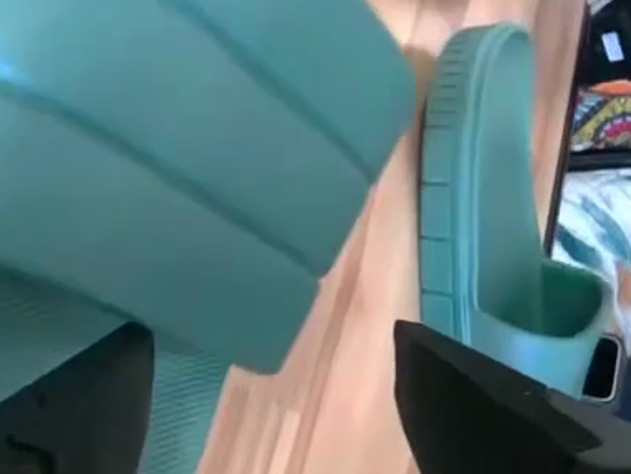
<question>Point [562, 77] — depth?
A. 45.6 cm
B. 32.4 cm
C. 64.2 cm
D. 90.2 cm</question>
<answer>A. 45.6 cm</answer>
<question>Seen from the camera, which is farther off, point [375, 108] or point [371, 237]?
A. point [375, 108]
B. point [371, 237]</question>
<answer>B. point [371, 237]</answer>
<question>Which of these is closer to the viewer: point [360, 378] or point [277, 464]?
A. point [277, 464]
B. point [360, 378]</question>
<answer>A. point [277, 464]</answer>
<question>Which one's further back, point [53, 345] or point [575, 413]?
A. point [575, 413]
B. point [53, 345]</question>
<answer>B. point [53, 345]</answer>
<question>I need the actual distance from point [575, 413] to point [371, 237], not the on-screen one.
A. 27.0 cm
B. 16.7 cm</question>
<answer>B. 16.7 cm</answer>
